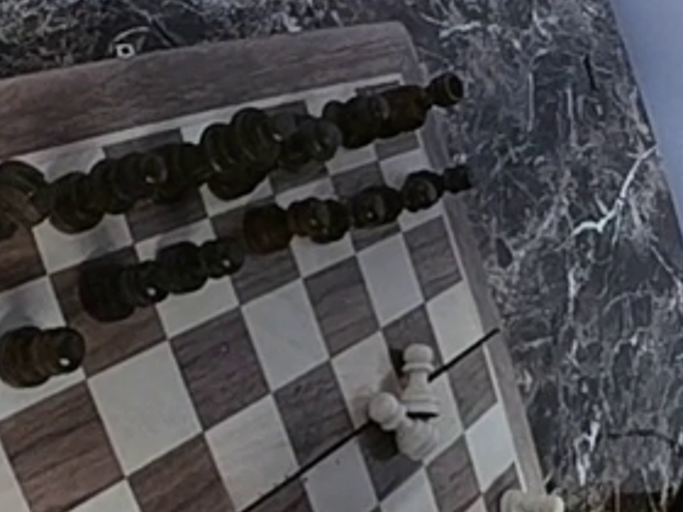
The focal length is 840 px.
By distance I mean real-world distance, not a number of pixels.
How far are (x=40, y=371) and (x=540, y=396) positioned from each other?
314mm

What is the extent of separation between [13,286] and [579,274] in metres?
0.373

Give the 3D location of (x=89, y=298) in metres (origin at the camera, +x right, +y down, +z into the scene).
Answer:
(-0.068, 0.011, 0.220)

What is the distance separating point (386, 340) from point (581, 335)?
0.719ft

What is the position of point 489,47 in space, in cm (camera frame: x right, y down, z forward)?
(8.4, -12.0, 46.6)

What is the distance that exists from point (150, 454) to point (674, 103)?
24.36 inches

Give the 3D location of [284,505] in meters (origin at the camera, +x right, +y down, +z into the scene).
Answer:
(-0.019, 0.081, 0.262)

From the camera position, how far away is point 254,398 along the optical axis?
26.2 centimetres

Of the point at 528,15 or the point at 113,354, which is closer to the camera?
the point at 113,354

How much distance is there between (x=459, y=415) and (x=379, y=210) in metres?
0.106

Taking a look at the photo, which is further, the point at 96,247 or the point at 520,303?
the point at 520,303

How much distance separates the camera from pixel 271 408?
0.265 metres

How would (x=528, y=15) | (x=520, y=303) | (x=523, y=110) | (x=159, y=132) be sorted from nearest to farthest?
1. (x=159, y=132)
2. (x=520, y=303)
3. (x=523, y=110)
4. (x=528, y=15)

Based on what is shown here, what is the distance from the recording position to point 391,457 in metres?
0.304

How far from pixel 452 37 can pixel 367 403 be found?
0.225m

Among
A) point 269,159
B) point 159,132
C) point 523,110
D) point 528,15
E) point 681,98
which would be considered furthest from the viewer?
point 681,98

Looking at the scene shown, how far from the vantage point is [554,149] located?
1.650 feet

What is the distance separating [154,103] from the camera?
0.252 meters

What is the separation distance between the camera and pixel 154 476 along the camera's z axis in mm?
228

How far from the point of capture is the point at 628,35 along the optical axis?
70.1 centimetres

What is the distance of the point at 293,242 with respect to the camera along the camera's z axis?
287mm

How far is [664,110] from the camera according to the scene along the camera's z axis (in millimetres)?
707
